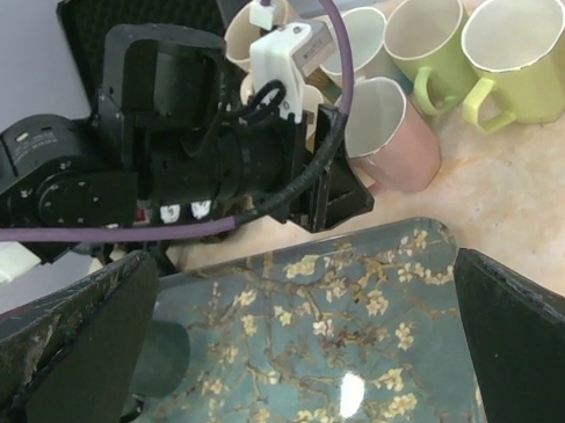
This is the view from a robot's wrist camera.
When you look at this picture and think about how far things are from the camera, which would you say is nearer, the tray seen at [325, 359] or the pink mug seen at [396, 136]?
Answer: Out of the tray seen at [325, 359] and the pink mug seen at [396, 136], closest to the camera is the pink mug.
I'm trying to tell which is farther from the camera, the surface at [94, 41] or the surface at [468, 117].
Answer: Looking at the surface at [94, 41] and the surface at [468, 117], the one further back is the surface at [94, 41].
what is distance of the surface at [418, 255] to the camera
(Unit: cm)
Answer: Relative to the camera, the surface at [418, 255] sits at a depth of 48.7 centimeters.
Depth to the surface at [14, 206], please. (Unit: cm)
Answer: The surface at [14, 206] appears at a camera distance of 27.4 centimeters.
